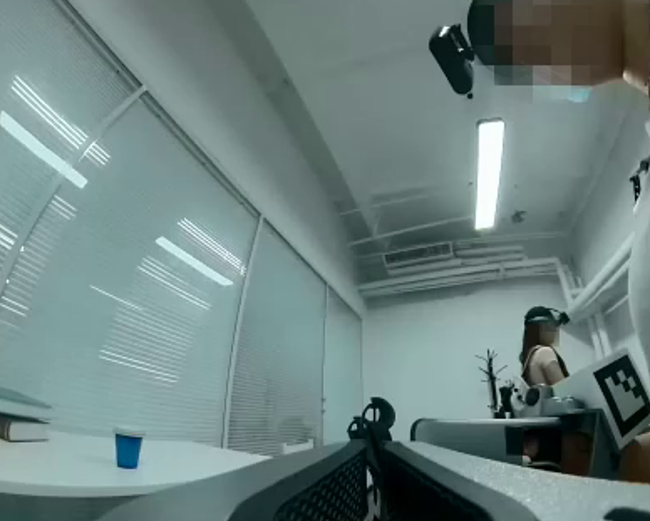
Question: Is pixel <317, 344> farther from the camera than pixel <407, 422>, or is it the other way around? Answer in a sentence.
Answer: Pixel <407, 422> lies farther out.

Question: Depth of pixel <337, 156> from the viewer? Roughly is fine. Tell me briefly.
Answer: About 9 feet.

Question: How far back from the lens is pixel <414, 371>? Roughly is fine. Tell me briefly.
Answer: About 10 feet.

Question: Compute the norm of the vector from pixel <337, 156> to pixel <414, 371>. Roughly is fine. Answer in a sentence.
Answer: They're about 9 feet apart.

